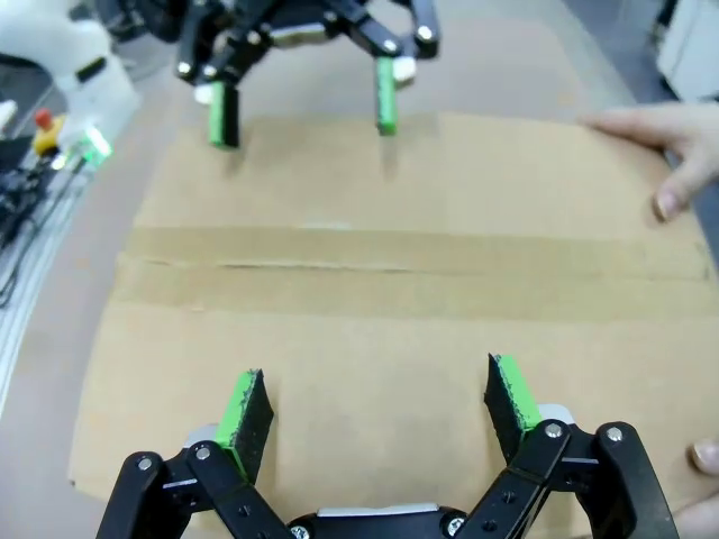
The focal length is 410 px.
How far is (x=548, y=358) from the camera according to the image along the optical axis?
159mm

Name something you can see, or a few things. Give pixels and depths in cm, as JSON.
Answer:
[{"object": "box", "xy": [393, 271], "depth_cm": 18.7}]

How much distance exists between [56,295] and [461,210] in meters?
0.373

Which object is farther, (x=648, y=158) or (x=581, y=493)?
(x=648, y=158)

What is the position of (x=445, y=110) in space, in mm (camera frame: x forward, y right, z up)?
(421, 96, 185)

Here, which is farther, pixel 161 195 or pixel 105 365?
pixel 161 195

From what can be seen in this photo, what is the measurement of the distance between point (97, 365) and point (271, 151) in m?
0.157

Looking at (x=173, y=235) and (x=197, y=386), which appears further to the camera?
(x=173, y=235)

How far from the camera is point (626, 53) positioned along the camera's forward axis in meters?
2.087

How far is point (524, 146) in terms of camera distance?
22.7 centimetres

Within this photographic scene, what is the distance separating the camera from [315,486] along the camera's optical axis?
0.138 meters

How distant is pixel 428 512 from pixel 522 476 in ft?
0.073

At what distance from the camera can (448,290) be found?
0.180 metres

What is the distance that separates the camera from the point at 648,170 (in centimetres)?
21.5

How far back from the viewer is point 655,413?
0.138 m

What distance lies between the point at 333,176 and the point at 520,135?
4.77 inches

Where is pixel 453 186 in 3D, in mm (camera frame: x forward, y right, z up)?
(212, 51, 49)

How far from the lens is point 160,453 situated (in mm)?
147
